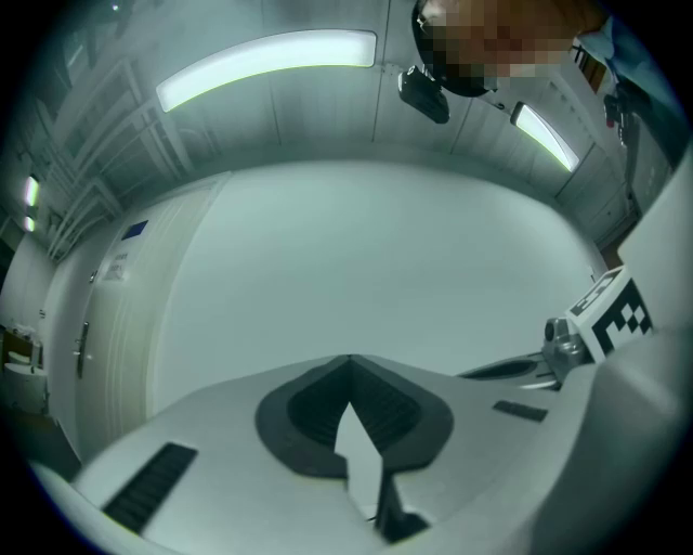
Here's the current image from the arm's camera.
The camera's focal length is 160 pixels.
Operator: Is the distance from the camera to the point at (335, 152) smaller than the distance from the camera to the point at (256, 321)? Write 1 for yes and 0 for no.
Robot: 0
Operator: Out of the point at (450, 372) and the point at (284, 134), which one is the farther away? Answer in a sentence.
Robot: Given the point at (450, 372) and the point at (284, 134), the farther one from the lens is the point at (284, 134).
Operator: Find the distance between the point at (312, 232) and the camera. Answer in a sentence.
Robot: The point at (312, 232) lies at roughly 51.4 cm from the camera.
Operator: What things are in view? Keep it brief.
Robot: Door, wall, ceiling lights, gripper, black-and-white marker, part of a person.
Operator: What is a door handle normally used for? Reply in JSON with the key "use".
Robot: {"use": "opening and closing a door"}
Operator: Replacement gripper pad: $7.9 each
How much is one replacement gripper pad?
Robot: $7.9
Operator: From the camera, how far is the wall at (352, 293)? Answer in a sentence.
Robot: The distance from the camera to the wall at (352, 293) comes out to 42.2 cm.
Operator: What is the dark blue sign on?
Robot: The dark blue sign is on the door at the left.
